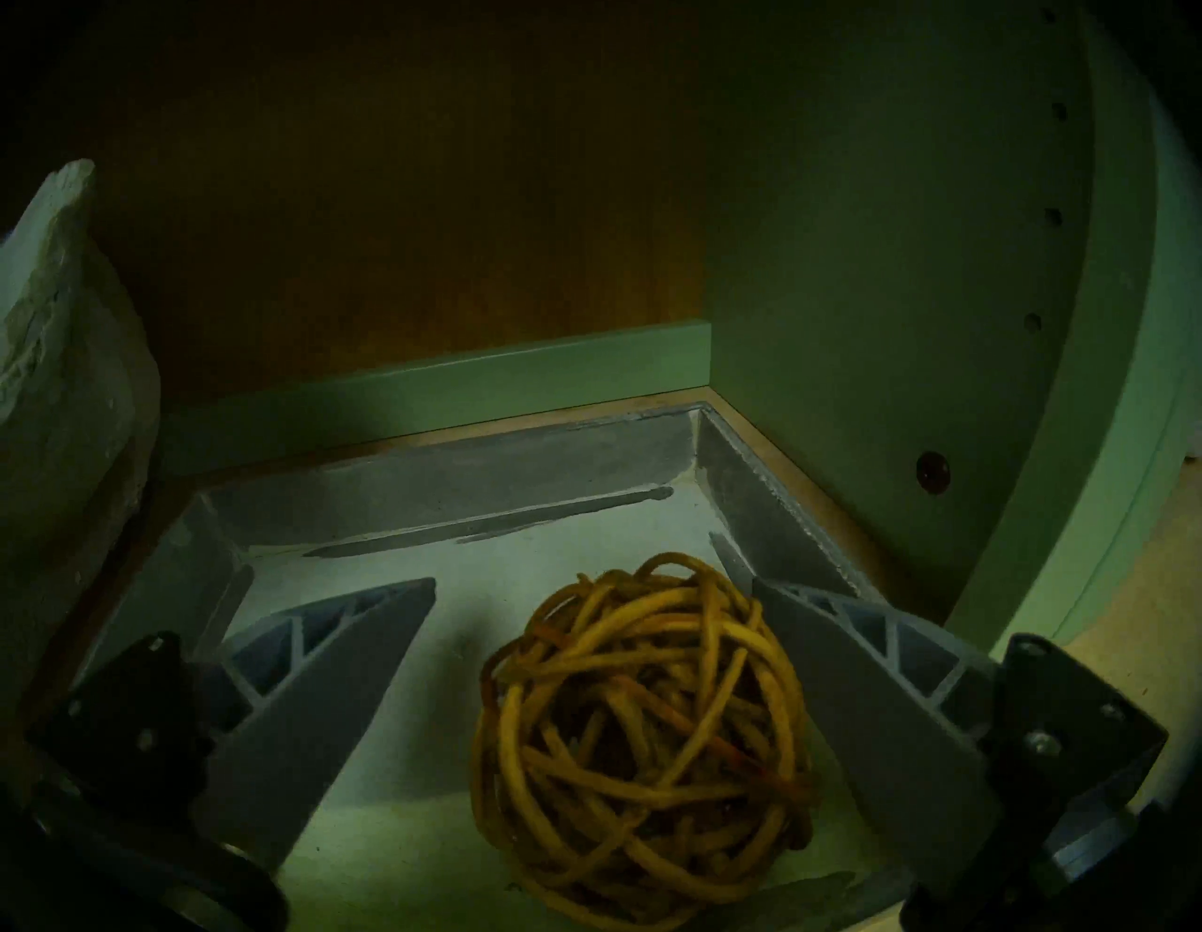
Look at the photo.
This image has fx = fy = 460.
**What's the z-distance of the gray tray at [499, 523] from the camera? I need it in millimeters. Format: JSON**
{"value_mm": 240}

